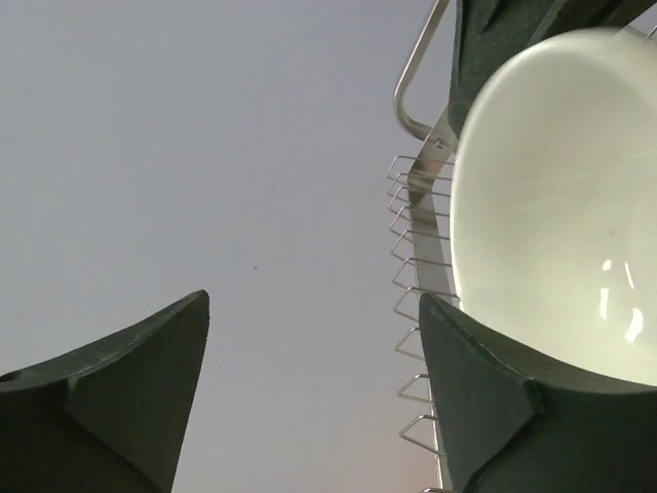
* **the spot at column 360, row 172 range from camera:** 50 cm
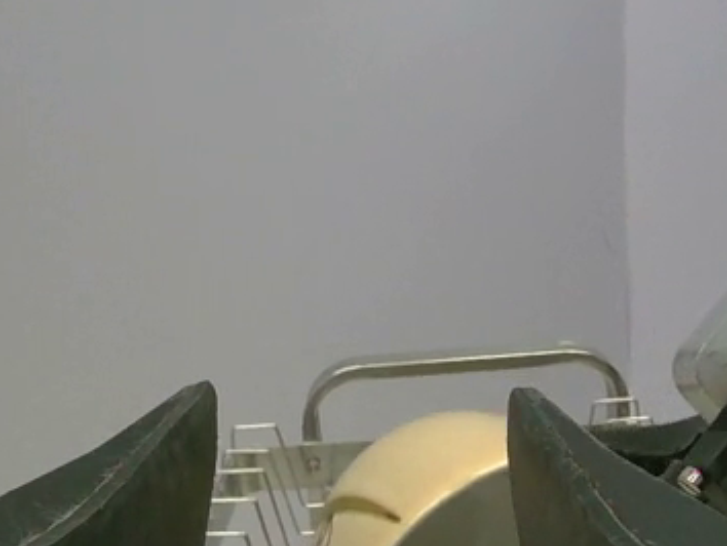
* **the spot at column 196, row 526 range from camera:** 13 cm
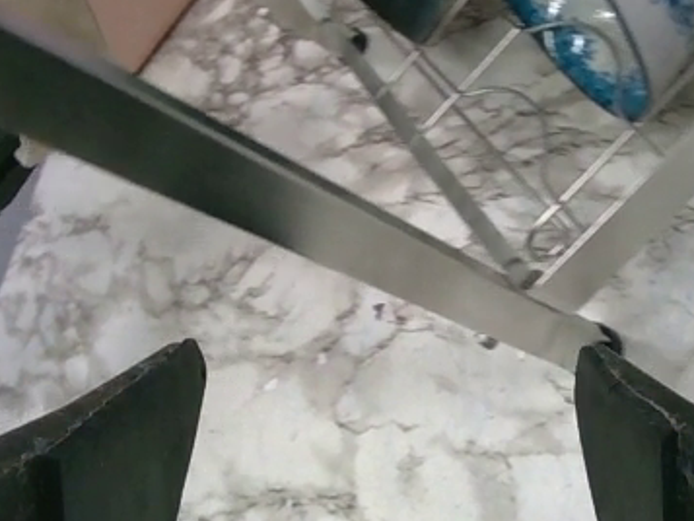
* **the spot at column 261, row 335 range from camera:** 46 cm
